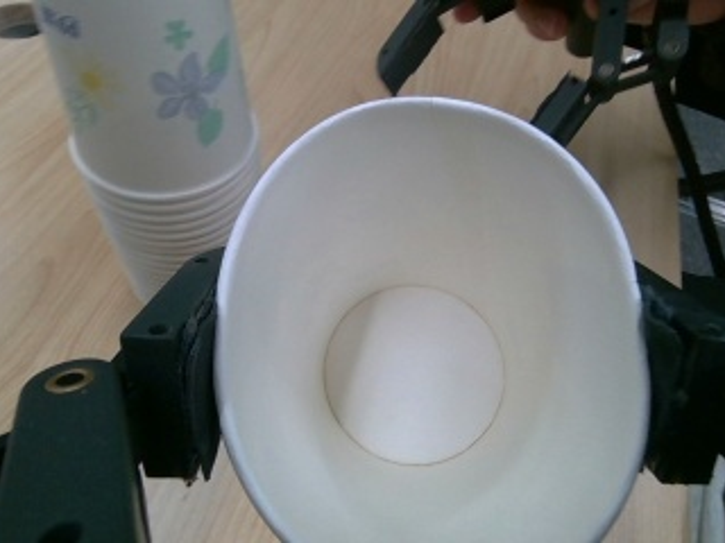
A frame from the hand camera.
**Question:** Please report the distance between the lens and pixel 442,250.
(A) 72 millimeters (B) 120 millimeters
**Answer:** (B) 120 millimeters

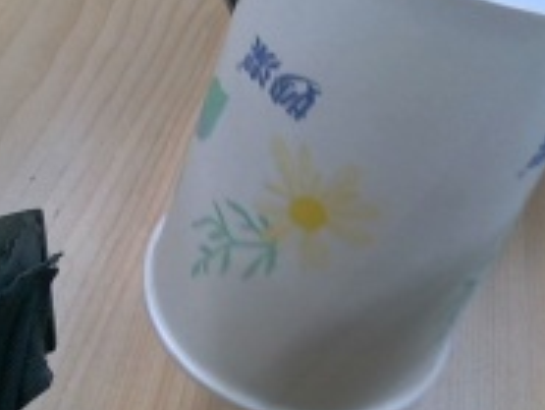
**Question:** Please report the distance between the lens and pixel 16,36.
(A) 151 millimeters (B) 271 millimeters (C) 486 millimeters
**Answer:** (B) 271 millimeters

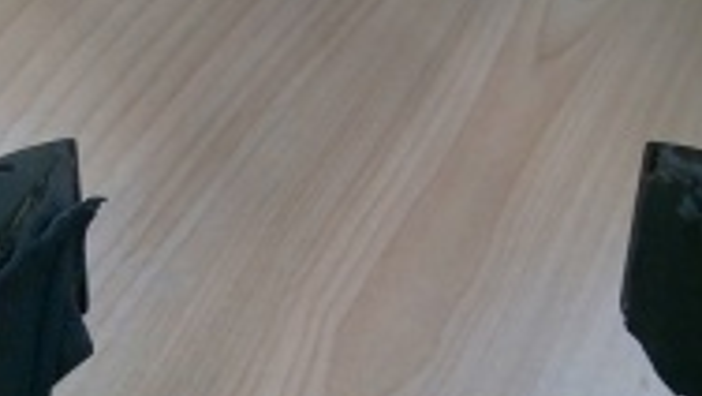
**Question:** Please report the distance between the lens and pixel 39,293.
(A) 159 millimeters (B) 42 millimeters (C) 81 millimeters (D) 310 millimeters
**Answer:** (C) 81 millimeters

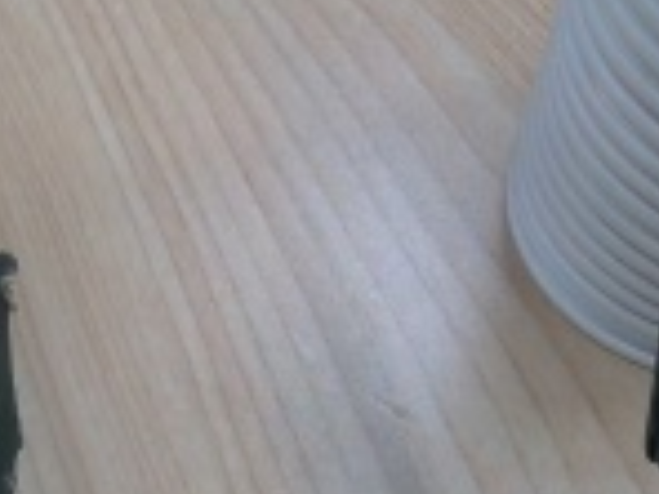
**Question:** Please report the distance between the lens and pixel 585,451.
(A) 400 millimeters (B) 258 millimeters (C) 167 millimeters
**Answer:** (C) 167 millimeters

